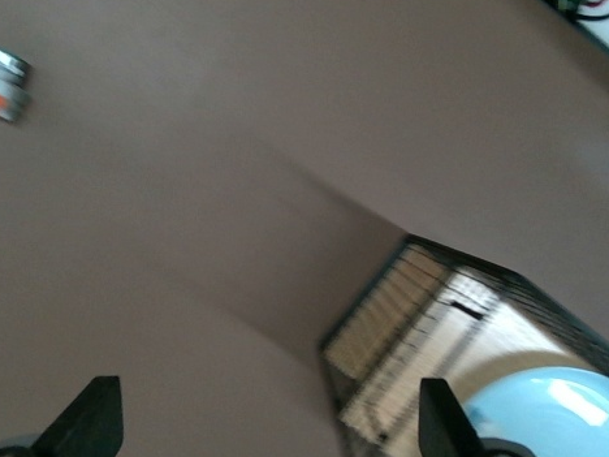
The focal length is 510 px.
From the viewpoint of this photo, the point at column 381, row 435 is 37.2 cm away.
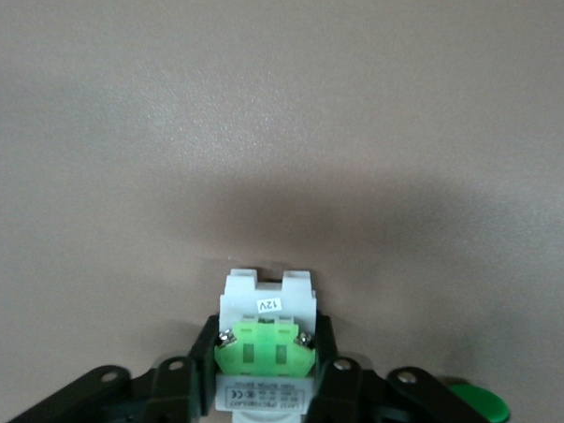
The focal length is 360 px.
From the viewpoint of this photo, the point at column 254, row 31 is 15.0 cm away.
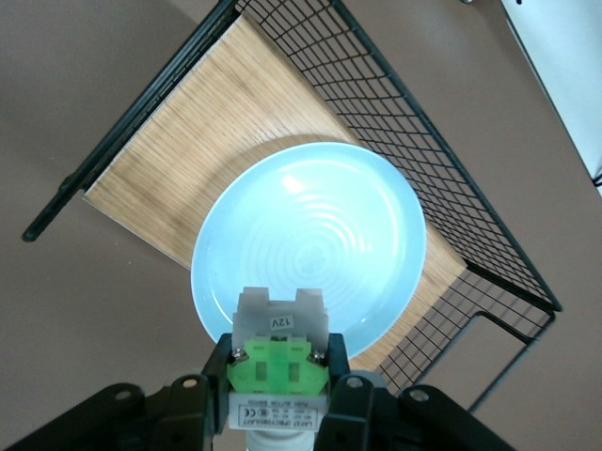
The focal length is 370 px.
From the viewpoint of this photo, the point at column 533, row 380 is 72.5 cm away.
